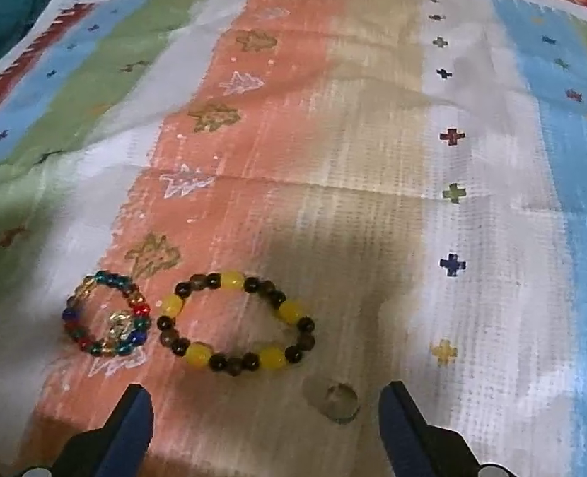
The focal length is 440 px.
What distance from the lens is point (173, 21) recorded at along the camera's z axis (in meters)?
0.49

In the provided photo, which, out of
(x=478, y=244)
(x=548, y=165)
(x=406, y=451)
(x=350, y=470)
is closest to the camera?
(x=406, y=451)

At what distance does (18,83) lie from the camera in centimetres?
47.3

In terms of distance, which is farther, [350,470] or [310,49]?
[310,49]

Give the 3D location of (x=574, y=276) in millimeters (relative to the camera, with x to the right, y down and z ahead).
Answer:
(180, 19, 236)

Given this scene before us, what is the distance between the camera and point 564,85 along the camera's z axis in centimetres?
36.4

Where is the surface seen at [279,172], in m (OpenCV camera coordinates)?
(-0.010, -0.048, 0.309)

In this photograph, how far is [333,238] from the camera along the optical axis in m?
0.27

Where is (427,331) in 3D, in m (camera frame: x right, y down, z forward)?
(0.075, 0.050, 0.229)

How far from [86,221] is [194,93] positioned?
161mm

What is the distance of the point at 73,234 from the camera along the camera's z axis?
0.975 ft

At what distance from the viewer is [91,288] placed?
10.45 inches

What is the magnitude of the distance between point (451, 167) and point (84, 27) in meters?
0.55

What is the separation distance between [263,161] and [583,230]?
23.6 cm

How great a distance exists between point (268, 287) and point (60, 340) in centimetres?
13.8

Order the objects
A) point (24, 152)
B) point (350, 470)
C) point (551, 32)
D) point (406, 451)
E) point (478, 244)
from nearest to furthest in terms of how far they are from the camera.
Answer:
point (406, 451)
point (350, 470)
point (478, 244)
point (24, 152)
point (551, 32)

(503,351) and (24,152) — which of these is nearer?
(503,351)

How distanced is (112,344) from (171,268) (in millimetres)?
62

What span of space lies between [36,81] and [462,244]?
52.4 centimetres

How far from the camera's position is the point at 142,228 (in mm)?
294

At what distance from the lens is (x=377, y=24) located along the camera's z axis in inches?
17.37

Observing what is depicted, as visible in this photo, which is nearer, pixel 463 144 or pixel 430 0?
pixel 463 144

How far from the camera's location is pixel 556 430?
18.6cm
